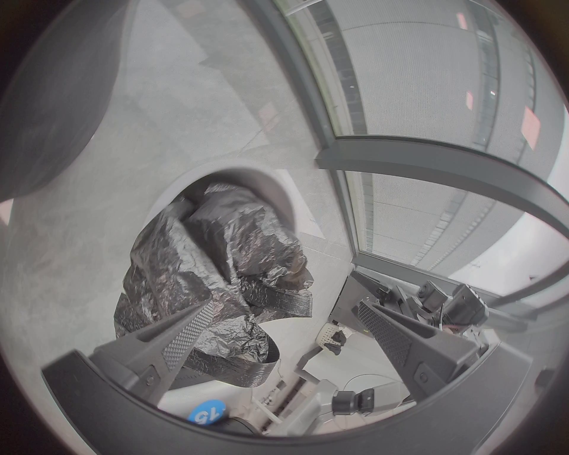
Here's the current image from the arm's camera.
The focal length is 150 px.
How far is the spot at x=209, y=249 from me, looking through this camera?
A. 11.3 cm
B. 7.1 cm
A.
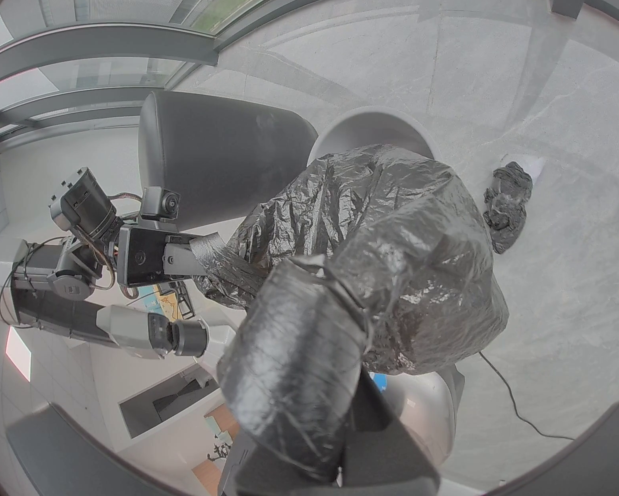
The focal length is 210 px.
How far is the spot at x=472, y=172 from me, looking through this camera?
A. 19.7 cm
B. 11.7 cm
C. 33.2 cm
C.
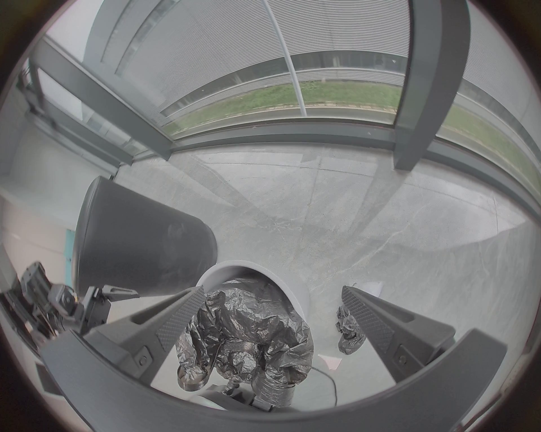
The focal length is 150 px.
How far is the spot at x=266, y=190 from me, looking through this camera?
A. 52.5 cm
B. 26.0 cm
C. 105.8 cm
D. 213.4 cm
A.
